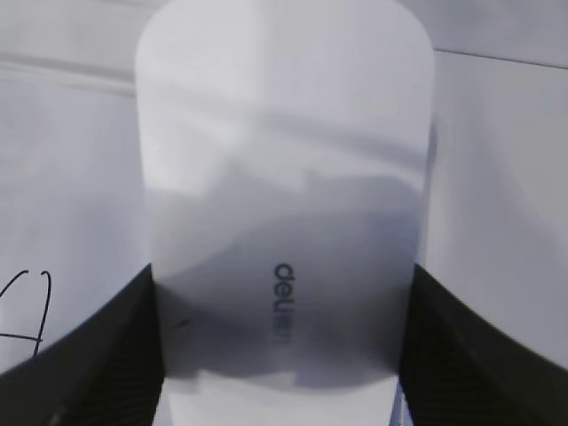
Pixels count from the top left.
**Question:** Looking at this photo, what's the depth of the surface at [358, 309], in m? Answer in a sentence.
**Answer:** The distance from the camera to the surface at [358, 309] is 0.104 m.

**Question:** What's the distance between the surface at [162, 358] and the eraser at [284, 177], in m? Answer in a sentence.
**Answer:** The direct distance between the surface at [162, 358] and the eraser at [284, 177] works out to 0.053 m.

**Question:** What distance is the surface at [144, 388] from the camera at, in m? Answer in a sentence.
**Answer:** Measured from the camera, the surface at [144, 388] is 0.093 m away.

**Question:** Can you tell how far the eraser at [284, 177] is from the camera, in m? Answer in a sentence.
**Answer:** The distance from the camera to the eraser at [284, 177] is 0.093 m.

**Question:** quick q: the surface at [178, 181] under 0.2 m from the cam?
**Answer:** Yep.

